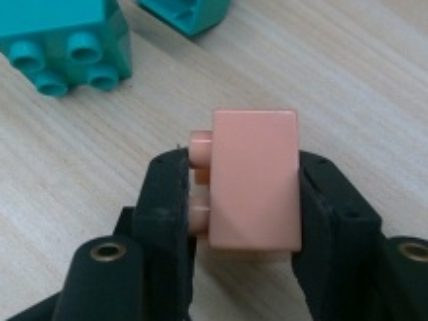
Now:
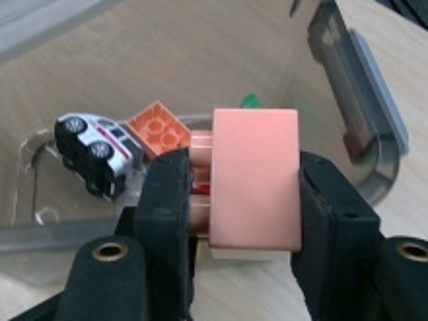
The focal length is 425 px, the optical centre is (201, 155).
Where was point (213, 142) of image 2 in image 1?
moved
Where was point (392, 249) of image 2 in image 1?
on the gripper
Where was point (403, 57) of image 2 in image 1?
out of view
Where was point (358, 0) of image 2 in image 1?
out of view
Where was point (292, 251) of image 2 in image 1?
on the gripper
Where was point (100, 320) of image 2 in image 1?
on the gripper
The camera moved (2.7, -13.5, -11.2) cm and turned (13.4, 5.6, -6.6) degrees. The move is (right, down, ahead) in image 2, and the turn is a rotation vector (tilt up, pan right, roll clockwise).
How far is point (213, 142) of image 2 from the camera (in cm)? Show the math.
Same point in image 1: it moved, so can't triangulate
Depth ≈ 10.2 cm
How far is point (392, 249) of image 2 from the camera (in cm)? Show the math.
Same point in image 1: it moves with the camera, so can't triangulate
Depth ≈ 6.9 cm
